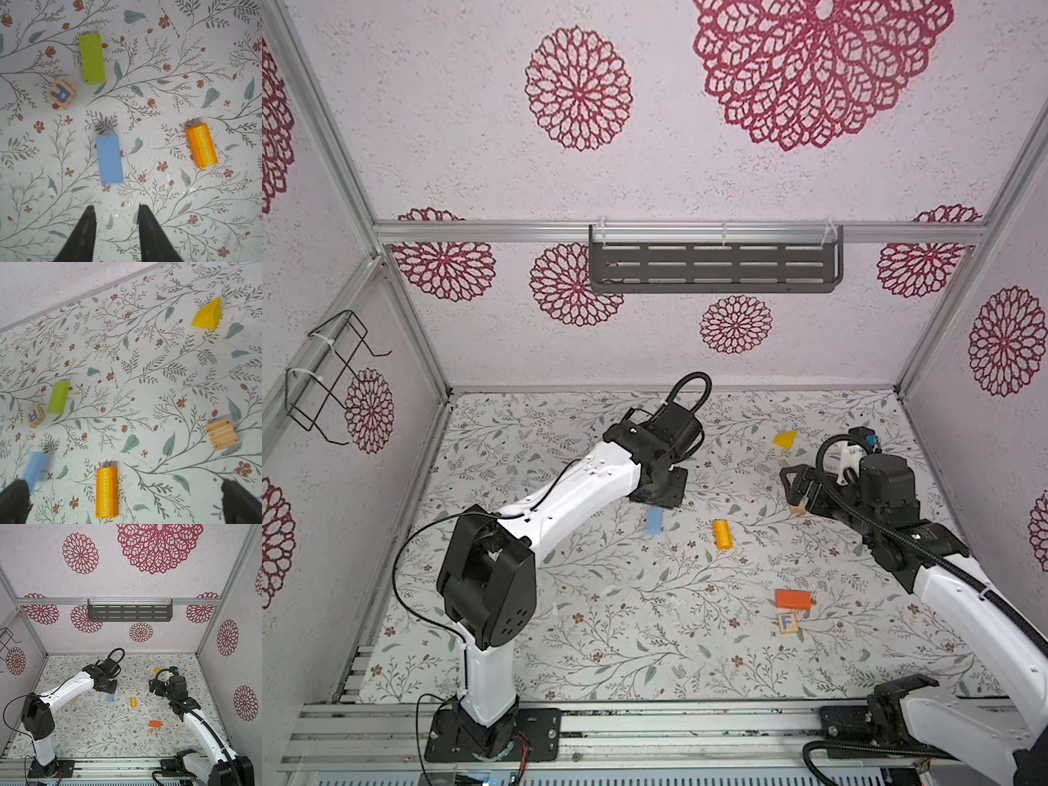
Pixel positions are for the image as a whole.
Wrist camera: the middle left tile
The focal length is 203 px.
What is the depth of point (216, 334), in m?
0.319
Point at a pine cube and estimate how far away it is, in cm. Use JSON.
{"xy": [222, 435], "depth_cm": 24.7}
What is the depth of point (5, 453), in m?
0.425
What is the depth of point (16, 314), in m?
0.651
